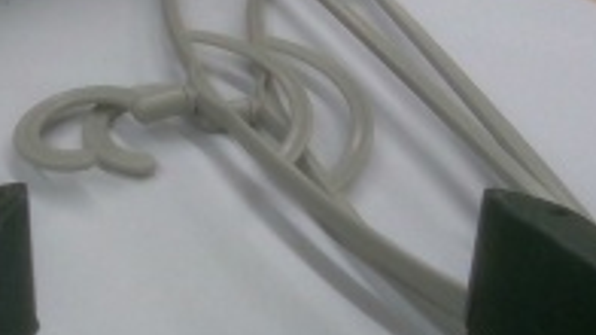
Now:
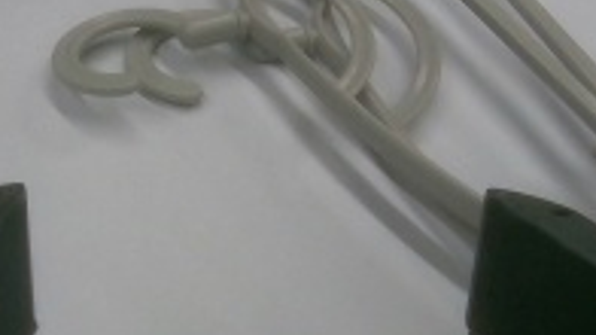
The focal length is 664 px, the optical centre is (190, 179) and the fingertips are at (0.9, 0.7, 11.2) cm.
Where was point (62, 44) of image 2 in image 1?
[23, 122]
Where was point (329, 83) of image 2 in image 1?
[270, 151]
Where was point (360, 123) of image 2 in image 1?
[299, 188]
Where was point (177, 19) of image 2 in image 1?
[130, 95]
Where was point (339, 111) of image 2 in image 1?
[280, 177]
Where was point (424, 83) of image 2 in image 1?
[358, 147]
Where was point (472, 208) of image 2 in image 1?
[404, 265]
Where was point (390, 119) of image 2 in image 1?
[327, 182]
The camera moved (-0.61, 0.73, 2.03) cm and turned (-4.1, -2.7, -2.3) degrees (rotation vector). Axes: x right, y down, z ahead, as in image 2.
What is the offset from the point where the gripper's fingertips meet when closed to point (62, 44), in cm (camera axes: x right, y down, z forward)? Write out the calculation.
In image 1: (23, 122)
Lens distortion: small
Corrected for the turn = (23, 122) rotated by (4.1, 2.7, 2.3) degrees = (58, 69)
Shift in y = 69 - 44 = 25 px
Pixels from centre = 69 - 179 = -110 px
Depth = (focal length · move down - pixels from centre · move ahead) / shift = (664 · 0.73 - (-110) · 2.03) / 25 = (484.72 - (-223.3)) / 25 = 708.02 / 25 = 28.3 cm
Right of the camera = (x - centre x) · depth / focal length = (62 - 190) · 28.3 / 664 = -5.5 cm
Down from the camera = (y - centre y) · depth / focal length = (44 - 179) · 28.3 / 664 = -5.8 cm
Offset = (right, down, depth) - fingertips = (-5.5, -5.8, 28.3) - (0.9, 0.7, 11.2) = (-6.4, -6.5, 17.1) cm
Is that point where the fingertips would close? no
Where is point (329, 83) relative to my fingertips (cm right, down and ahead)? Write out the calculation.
In image 1: (270, 151)
Lens distortion: small
Corrected for the turn = (270, 151) rotated by (4.1, 2.7, 2.3) degrees = (305, 107)
Shift in x = 305 - 329 = -24 px
Pixels from centre = 305 - 190 = 115 px
Depth = (focal length · move right - pixels from centre · move ahead) / shift = (664 · (-0.61) - 115 · 2.03) / (-24) = (-405.04 - 233.45) / (-24) = -638.49 / (-24) = 26.6 cm
Right of the camera = (x - centre x) · depth / focal length = (329 - 190) · 26.6 / 664 = 5.6 cm
Down from the camera = (y - centre y) · depth / focal length = (83 - 179) · 26.6 / 664 = -3.8 cm
Offset = (right, down, depth) - fingertips = (5.6, -3.8, 26.6) - (0.9, 0.7, 11.2) = (4.7, -4.5, 15.4) cm
Is that point where the fingertips would close? no
